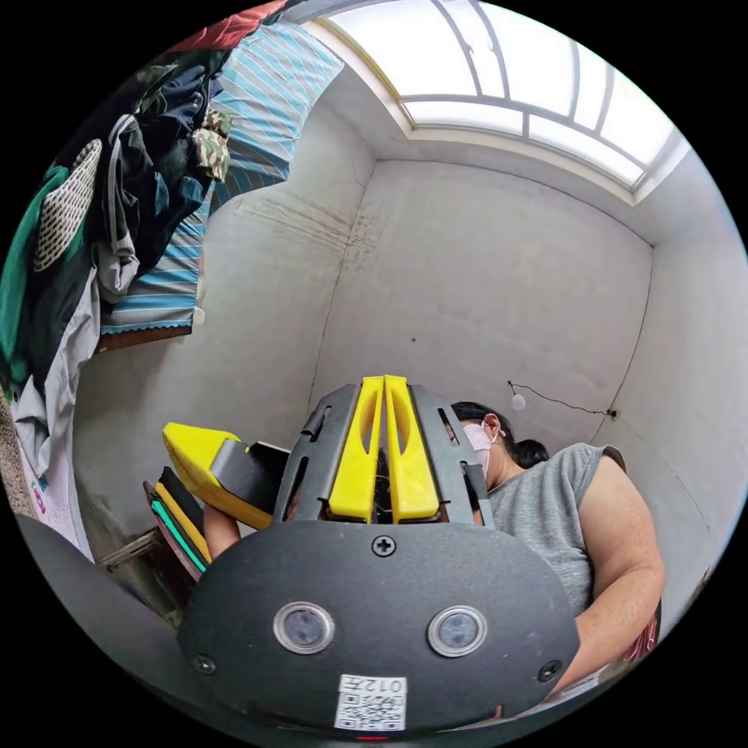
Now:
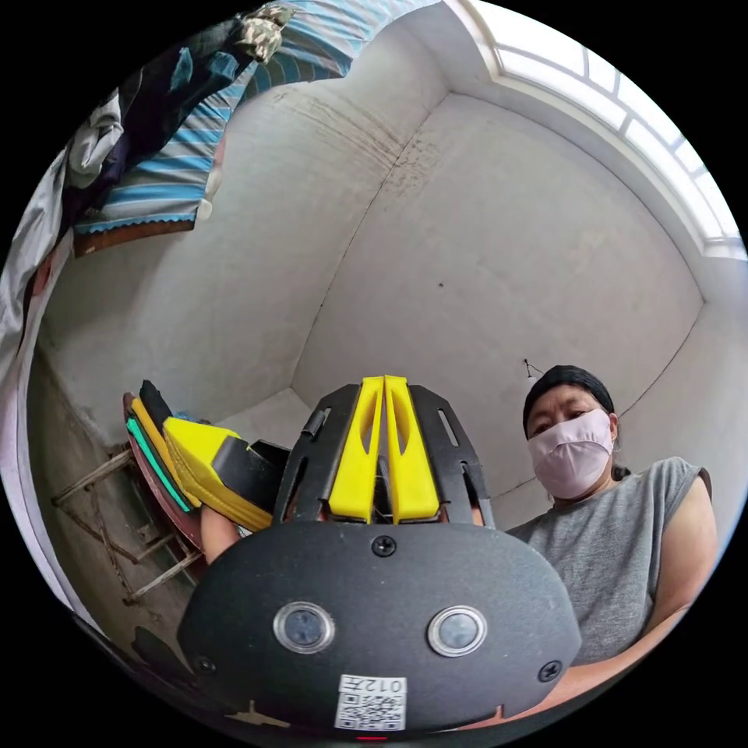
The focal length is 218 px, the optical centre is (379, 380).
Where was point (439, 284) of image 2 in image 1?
[412, 340]
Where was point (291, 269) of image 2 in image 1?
[279, 357]
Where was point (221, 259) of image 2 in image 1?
[216, 356]
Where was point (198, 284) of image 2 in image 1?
[199, 380]
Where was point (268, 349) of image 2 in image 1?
[272, 433]
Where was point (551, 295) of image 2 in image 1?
[511, 315]
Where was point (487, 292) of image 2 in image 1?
[454, 333]
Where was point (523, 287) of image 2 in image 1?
[485, 317]
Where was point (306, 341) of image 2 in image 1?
[306, 420]
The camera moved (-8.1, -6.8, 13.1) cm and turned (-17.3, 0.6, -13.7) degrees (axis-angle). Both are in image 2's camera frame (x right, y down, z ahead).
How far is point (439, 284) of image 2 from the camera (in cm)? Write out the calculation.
Match in image 1: (412, 340)
Lens distortion: small
Corrected for the turn = (412, 340) rotated by (17.3, -0.6, 13.7) degrees = (431, 277)
Shift in x = 431 - 439 = -8 px, too small to triangulate
Estimated depth ~ 186.0 cm
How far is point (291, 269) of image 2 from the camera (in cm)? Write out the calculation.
Match in image 1: (279, 357)
Lens distortion: too large to triangulate
Estimated depth ~ 184.0 cm
